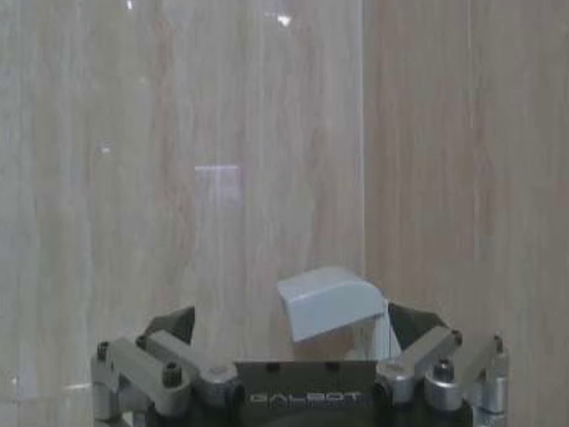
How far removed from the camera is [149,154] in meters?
0.543

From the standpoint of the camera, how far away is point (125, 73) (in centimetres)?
54.2

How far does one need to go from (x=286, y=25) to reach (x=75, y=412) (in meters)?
0.481

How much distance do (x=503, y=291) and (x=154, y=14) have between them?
490 millimetres

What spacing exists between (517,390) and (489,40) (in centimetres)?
21.9

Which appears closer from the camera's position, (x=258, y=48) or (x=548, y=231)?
(x=548, y=231)

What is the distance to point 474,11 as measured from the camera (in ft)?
1.217

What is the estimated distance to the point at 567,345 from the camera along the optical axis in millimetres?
279

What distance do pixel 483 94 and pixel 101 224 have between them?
0.457 meters

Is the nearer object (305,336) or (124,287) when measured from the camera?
(305,336)

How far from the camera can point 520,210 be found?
31.8 centimetres

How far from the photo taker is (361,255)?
0.596 metres

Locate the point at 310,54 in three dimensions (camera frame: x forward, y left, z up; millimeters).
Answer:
(593, -38, 175)

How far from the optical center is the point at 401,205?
50.2cm

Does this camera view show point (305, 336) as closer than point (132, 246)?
Yes

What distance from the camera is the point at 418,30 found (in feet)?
1.518

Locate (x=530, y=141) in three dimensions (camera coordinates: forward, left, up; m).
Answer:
(0.309, -0.188, 0.041)

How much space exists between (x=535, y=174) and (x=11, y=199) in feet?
1.874

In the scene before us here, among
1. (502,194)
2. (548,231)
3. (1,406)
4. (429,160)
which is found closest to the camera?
(548,231)

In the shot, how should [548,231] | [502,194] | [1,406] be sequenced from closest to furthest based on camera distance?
[548,231] < [502,194] < [1,406]

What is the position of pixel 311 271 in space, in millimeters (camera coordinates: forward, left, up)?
(579, -39, -62)

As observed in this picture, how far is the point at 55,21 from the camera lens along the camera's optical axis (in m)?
0.527

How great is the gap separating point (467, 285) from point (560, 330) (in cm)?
10.0
